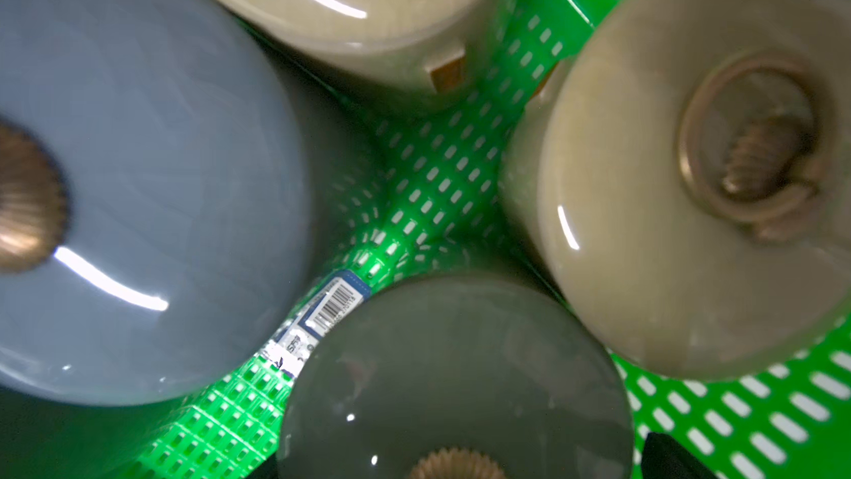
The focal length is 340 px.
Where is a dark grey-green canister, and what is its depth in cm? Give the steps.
Pixel: (453, 378)
Opposite edges: (284, 418), (631, 418)
Apparent span = 631 - 284 = 347 px
Actual span ~ 6.6 cm
Depth = focal length * actual span / apparent span = 340 * 6.6 / 347 = 6.5 cm
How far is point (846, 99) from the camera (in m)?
0.05
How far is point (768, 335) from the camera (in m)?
0.06
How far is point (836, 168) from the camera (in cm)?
5.1
